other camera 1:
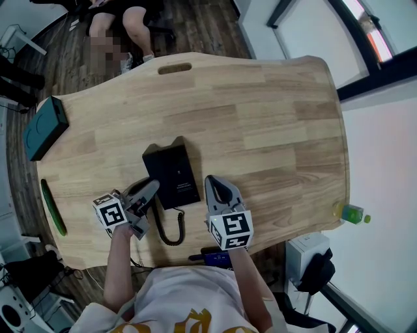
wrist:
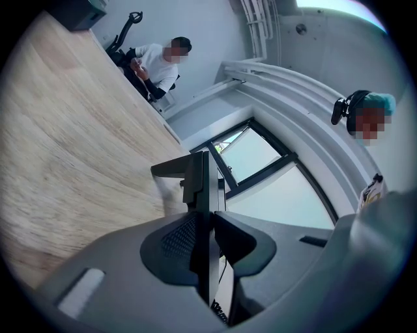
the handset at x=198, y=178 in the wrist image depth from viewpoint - 110 millimetres
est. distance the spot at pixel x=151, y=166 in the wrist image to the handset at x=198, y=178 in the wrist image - 92 millimetres
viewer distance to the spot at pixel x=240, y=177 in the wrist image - 1317 millimetres
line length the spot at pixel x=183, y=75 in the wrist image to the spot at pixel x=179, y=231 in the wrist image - 2282 millimetres
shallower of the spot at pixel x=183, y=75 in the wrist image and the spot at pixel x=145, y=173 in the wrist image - the spot at pixel x=145, y=173 in the wrist image
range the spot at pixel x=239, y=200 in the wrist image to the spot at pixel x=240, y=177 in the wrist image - 348 millimetres
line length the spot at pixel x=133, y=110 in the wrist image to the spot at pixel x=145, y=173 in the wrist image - 158 millimetres
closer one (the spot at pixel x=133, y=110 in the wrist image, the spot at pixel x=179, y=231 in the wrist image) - the spot at pixel x=179, y=231 in the wrist image
